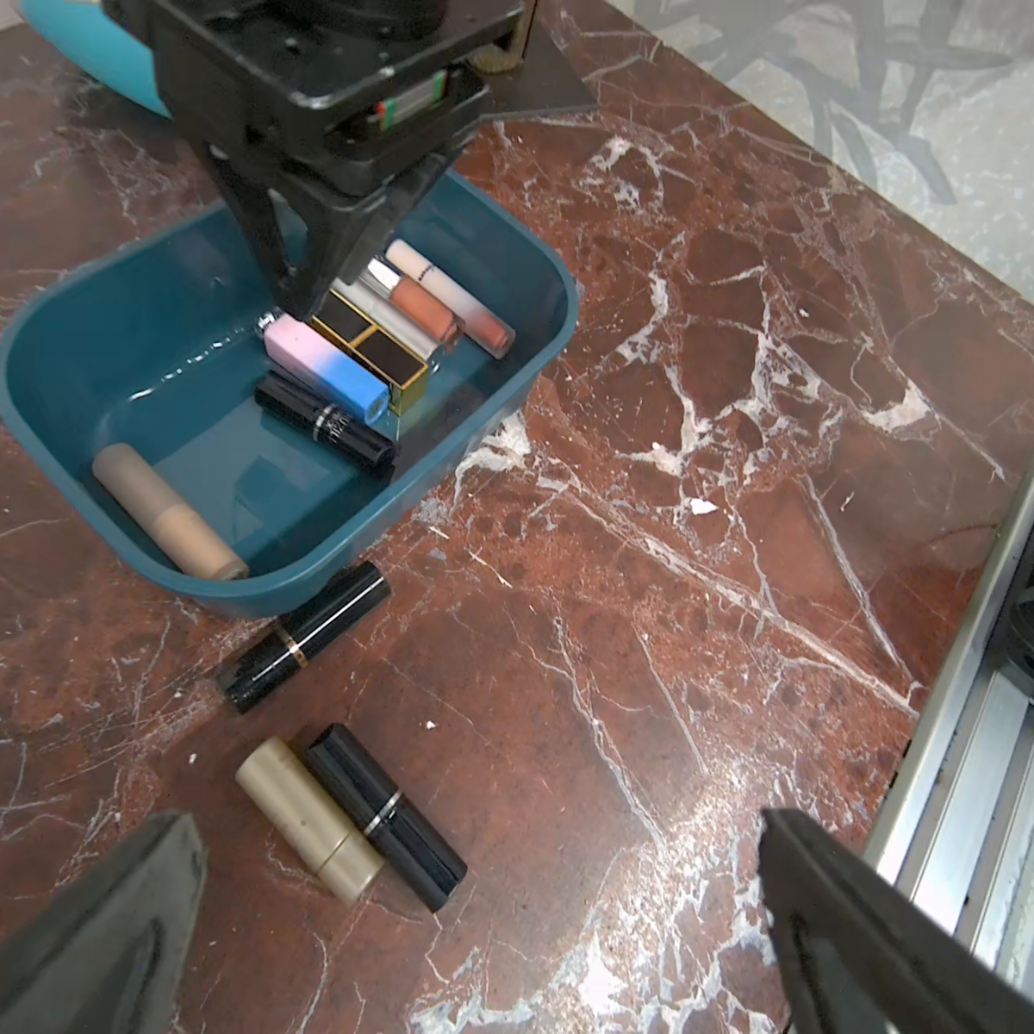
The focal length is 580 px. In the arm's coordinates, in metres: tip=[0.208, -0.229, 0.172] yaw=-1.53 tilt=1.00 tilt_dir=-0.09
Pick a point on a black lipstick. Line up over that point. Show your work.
Black lipstick: at (385, 816)
Spot straight below the gripper: (401, 854)
Offset right in the picture ≈ -0.008 m
Offset up in the picture ≈ 0.011 m
Picture right, in the arm's axes = (cos(yaw), sin(yaw)) = (cos(-1.53), sin(-1.53)) = (0.041, -0.999)
Picture up, in the arm's axes = (-sin(yaw), cos(yaw)) = (0.999, 0.041)
Move = offset right * picture right + offset up * picture up = -0.008 * (0.041, -0.999) + 0.011 * (0.999, 0.041) = (0.011, 0.008) m
New position = tip + move = (0.208, -0.229) + (0.011, 0.008) = (0.219, -0.221) m
Length of the move = sqrt(0.011^2 + 0.008^2) = 0.014 m
Lined up before the move (within 0.02 m)? 0.014 < 0.02, so yes
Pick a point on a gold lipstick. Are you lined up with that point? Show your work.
Gold lipstick: at (311, 829)
Spot straight below the gripper: (401, 854)
Offset right in the picture ≈ -0.035 m
Offset up in the picture ≈ 0.007 m
Picture right, in the arm's axes = (cos(yaw), sin(yaw)) = (cos(-1.53), sin(-1.53)) = (0.041, -0.999)
Picture up, in the arm's axes = (-sin(yaw), cos(yaw)) = (0.999, 0.041)
Move = offset right * picture right + offset up * picture up = -0.035 * (0.041, -0.999) + 0.007 * (0.999, 0.041) = (0.006, 0.035) m
New position = tip + move = (0.208, -0.229) + (0.006, 0.035) = (0.214, -0.194) m
Length of the move = sqrt(0.006^2 + 0.035^2) = 0.036 m
Lined up (within 0.02 m)? 0.036 >= 0.02, so no
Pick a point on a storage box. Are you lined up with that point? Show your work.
Storage box: at (152, 393)
Spot straight below the gripper: (401, 854)
Offset right in the picture ≈ -0.140 m
Offset up in the picture ≈ 0.196 m
Picture right, in the arm's axes = (cos(yaw), sin(yaw)) = (cos(-1.53), sin(-1.53)) = (0.041, -0.999)
Picture up, in the arm's axes = (-sin(yaw), cos(yaw)) = (0.999, 0.041)
Move = offset right * picture right + offset up * picture up = -0.140 * (0.041, -0.999) + 0.196 * (0.999, 0.041) = (0.190, 0.148) m
New position = tip + move = (0.208, -0.229) + (0.190, 0.148) = (0.398, -0.081) m
Length of the move = sqrt(0.190^2 + 0.148^2) = 0.241 m
Lined up (within 0.02 m)? 0.241 >= 0.02, so no
